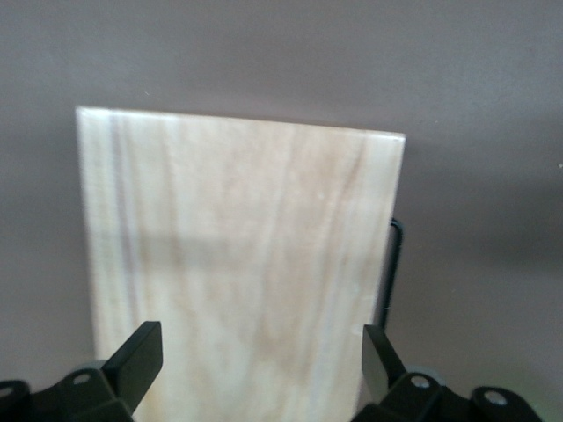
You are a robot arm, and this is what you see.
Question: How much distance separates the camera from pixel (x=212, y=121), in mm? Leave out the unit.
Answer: 265

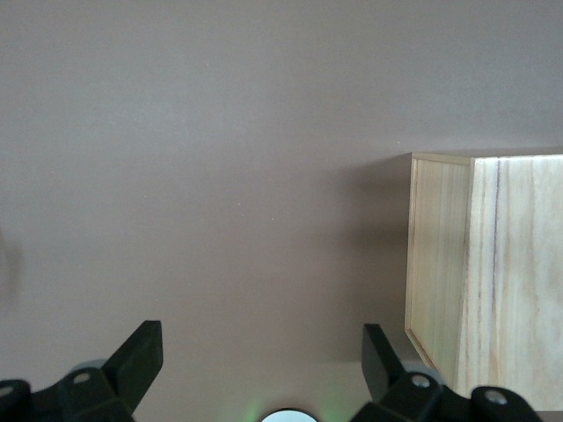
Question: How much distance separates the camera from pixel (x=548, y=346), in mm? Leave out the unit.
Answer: 437

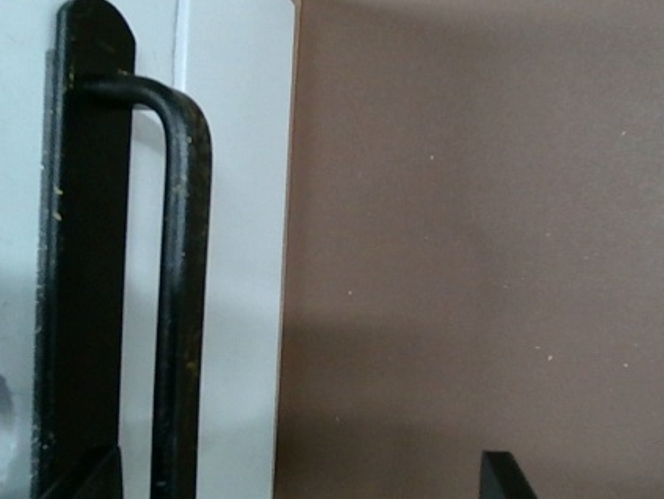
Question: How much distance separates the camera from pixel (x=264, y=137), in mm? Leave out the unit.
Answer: 277

